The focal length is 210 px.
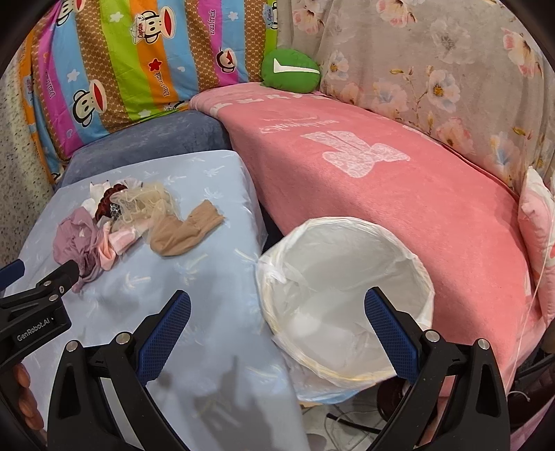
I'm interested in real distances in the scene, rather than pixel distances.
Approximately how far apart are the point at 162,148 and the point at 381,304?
0.816 meters

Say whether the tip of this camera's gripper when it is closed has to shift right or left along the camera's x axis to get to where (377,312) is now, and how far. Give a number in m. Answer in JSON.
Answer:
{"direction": "right", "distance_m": 0.047}

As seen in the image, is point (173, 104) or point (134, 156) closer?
point (134, 156)

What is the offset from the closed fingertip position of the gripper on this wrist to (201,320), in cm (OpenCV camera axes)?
(-9.3, 6.7, 9.9)

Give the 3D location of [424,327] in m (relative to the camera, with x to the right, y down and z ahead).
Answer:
(0.186, 0.121, 0.211)

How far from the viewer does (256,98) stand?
83.4cm

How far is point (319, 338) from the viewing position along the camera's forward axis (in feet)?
1.317

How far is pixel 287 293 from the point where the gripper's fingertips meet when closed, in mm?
253

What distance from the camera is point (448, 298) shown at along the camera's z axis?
9.61 inches

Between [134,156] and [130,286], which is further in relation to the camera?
[134,156]

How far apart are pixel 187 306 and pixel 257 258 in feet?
0.648

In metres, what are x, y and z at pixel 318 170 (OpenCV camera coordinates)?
(0.080, -0.127, 0.414)

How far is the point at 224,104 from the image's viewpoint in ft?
2.466

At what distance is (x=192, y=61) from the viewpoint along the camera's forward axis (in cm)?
73.9

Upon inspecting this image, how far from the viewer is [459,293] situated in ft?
0.754

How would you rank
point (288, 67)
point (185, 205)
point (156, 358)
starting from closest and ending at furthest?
point (156, 358) → point (185, 205) → point (288, 67)

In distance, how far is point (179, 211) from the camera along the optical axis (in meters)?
0.361

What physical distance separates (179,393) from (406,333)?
0.224 m

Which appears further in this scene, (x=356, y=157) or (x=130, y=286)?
(x=356, y=157)

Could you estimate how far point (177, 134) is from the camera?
692 millimetres

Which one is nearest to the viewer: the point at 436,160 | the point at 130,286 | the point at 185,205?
the point at 130,286

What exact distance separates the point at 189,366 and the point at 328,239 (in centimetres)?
28.6

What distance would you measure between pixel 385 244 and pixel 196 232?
299mm

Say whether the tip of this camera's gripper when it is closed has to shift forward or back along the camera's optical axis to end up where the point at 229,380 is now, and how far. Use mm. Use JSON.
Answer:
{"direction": "forward", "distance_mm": 53}

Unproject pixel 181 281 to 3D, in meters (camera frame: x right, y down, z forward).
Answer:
(-0.131, 0.064, 0.263)

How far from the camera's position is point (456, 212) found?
0.344 meters

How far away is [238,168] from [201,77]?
81.5cm
